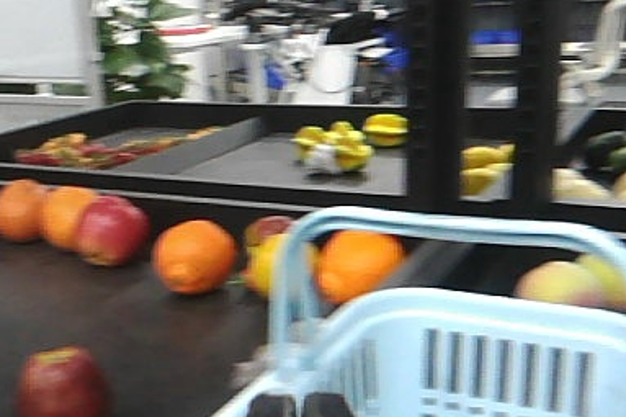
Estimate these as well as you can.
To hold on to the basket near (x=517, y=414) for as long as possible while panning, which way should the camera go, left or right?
right
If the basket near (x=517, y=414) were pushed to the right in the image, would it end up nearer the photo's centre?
no
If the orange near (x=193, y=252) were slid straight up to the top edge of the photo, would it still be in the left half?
yes
